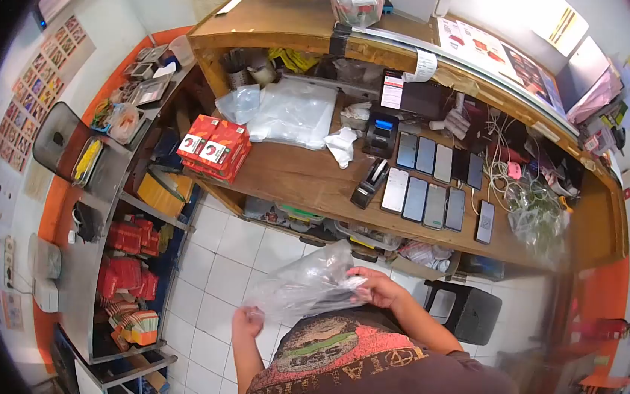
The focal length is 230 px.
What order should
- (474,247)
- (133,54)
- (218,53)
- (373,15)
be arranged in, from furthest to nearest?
(133,54) > (218,53) > (474,247) > (373,15)

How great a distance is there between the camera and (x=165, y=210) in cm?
138.7

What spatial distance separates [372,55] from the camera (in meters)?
0.536

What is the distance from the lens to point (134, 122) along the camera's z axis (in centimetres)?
84.2

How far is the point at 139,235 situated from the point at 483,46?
6.855ft

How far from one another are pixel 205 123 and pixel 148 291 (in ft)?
4.377

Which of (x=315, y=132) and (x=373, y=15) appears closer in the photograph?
(x=373, y=15)

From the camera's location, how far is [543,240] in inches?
27.09

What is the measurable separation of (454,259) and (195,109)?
7.090ft

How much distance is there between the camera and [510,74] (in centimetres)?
48.2

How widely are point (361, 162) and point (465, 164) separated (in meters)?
0.452

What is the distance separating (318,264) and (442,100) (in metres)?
0.816

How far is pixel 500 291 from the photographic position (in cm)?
125.4

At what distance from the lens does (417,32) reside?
1.780 feet

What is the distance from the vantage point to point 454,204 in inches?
29.24

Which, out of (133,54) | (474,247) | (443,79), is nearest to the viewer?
(443,79)

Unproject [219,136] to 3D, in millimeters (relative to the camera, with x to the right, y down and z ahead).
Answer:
(-340, -212, 749)

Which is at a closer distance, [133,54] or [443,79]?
[443,79]

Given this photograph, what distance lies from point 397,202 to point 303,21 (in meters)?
0.672

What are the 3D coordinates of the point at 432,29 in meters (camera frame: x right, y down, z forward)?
(0.379, -0.568, 0.552)

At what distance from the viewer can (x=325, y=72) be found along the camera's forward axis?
0.889m

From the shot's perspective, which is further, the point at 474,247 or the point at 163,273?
the point at 163,273

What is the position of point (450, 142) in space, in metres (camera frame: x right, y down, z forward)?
(0.564, -0.235, 0.836)
